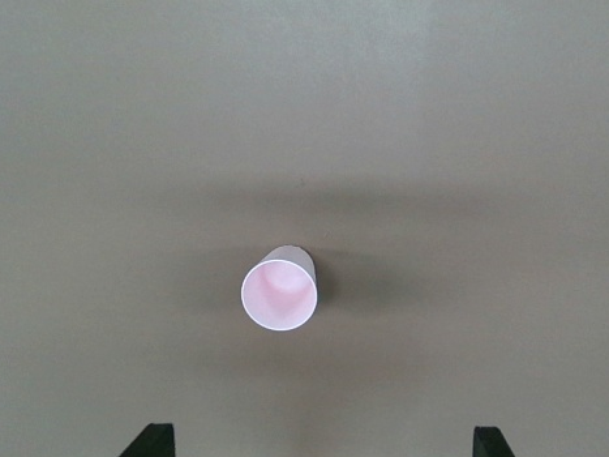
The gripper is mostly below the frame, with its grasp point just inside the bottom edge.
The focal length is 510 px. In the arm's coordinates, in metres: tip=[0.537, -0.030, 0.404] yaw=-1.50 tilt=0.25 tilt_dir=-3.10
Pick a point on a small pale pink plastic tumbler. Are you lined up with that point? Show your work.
Small pale pink plastic tumbler: at (281, 286)
Going straight down, the gripper lands at: (350, 180)
Gap right in the picture ≈ -0.081 m
Gap up in the picture ≈ -0.117 m
Picture right, in the arm's axes = (cos(yaw), sin(yaw)) = (cos(-1.50), sin(-1.50)) = (0.071, -0.997)
Picture up, in the arm's axes = (-sin(yaw), cos(yaw)) = (0.997, 0.071)
Move = gap right * picture right + gap up * picture up = -0.081 * (0.071, -0.997) + (-0.117) * (0.997, 0.071) = (-0.122, 0.072) m
Target = tip + move = (0.537, -0.030) + (-0.122, 0.072) = (0.415, 0.042) m
Distance to move = sqrt((-0.122)^2 + 0.072^2) = 0.142 m
Lined up (within 0.02 m)? 0.142 >= 0.02, so no
